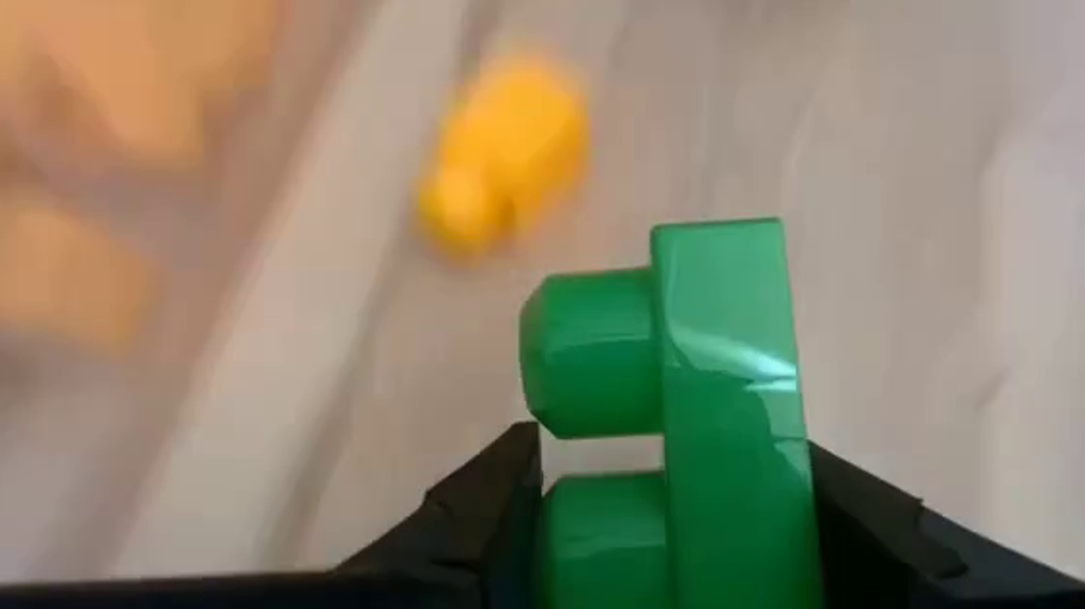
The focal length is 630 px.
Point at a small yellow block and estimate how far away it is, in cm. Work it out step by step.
Pixel: (70, 282)
Opposite edges: (52, 332), (78, 221)
Size in the image = √((78 − 52)² + (332 − 221)²) = 114 px
Physical size ≈ 3.1 cm
Depth = focal length × physical size / size in the image = 630 × 3.1 / 114 = 17.1 cm
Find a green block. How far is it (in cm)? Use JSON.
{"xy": [677, 552], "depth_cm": 8.2}
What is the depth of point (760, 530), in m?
0.081
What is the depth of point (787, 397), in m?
0.084
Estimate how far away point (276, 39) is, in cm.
22.0
